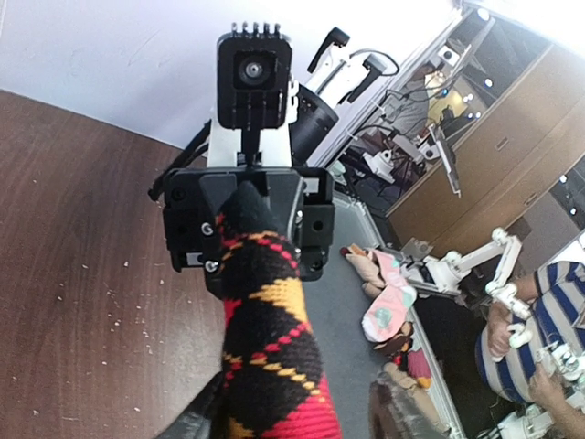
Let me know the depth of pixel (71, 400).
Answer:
About 25.8 centimeters.
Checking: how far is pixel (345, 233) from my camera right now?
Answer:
About 89.7 centimeters.
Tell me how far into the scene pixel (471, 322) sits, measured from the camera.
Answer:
About 102.5 centimeters.
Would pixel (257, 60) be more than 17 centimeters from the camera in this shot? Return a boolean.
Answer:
False
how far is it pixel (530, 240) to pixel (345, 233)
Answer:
About 316.8 centimeters.
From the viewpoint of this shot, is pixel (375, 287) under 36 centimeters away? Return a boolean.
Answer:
False
